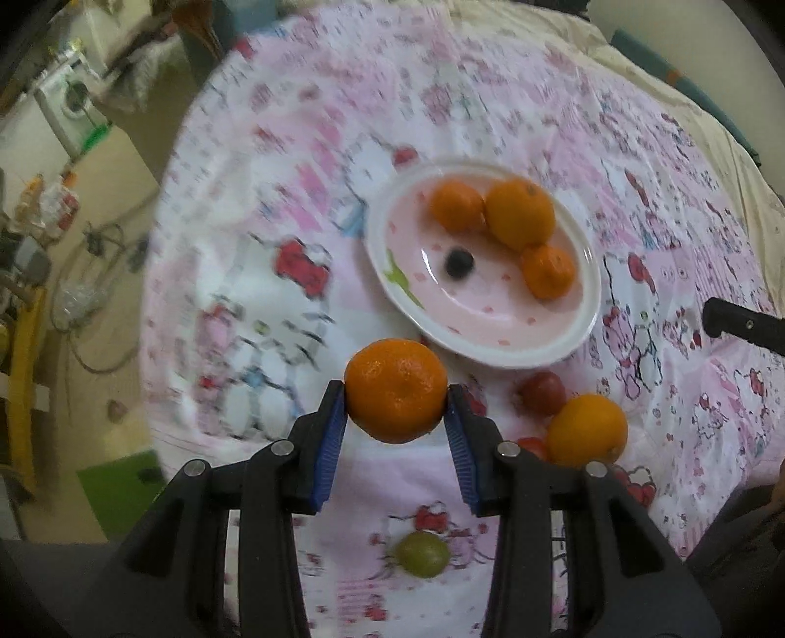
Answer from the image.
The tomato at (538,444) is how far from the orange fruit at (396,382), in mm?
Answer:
127 millimetres.
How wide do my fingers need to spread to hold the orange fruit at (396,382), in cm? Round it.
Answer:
4 centimetres.
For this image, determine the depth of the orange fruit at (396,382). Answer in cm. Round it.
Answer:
11 centimetres.
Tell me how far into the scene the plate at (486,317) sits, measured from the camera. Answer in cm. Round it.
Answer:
22 centimetres.
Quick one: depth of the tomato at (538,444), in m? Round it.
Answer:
0.17 metres.
